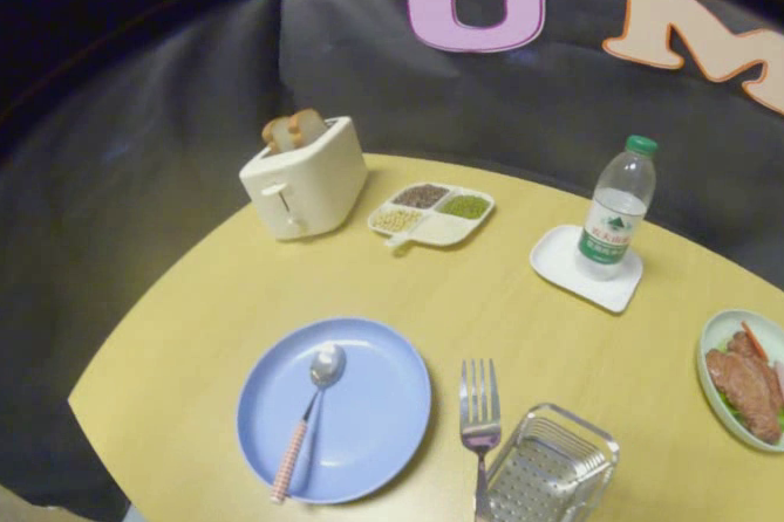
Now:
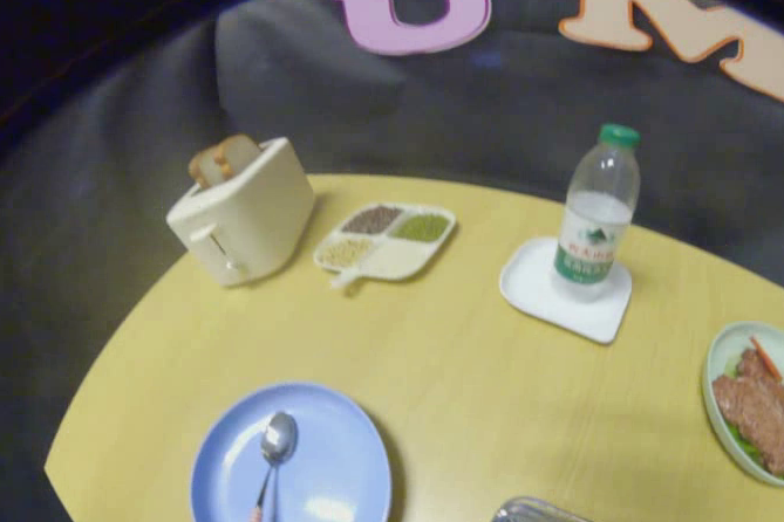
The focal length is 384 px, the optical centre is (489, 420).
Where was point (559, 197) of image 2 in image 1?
[586, 192]
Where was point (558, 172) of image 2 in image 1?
[587, 171]
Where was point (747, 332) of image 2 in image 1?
[740, 318]
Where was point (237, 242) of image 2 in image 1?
[302, 201]
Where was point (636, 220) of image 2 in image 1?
[650, 217]
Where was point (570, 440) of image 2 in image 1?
[580, 387]
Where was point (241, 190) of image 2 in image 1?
[313, 156]
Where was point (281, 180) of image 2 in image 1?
[345, 153]
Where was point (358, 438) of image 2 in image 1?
[403, 366]
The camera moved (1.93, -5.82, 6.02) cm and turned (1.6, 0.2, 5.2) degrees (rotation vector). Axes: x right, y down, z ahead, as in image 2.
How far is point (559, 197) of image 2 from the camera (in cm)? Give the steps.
Same point in image 1: (586, 192)
Lens distortion: too large to triangulate
Depth ≈ 52.4 cm
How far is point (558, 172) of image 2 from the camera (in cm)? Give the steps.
Same point in image 1: (587, 171)
Lens distortion: too large to triangulate
Depth ≈ 47.9 cm
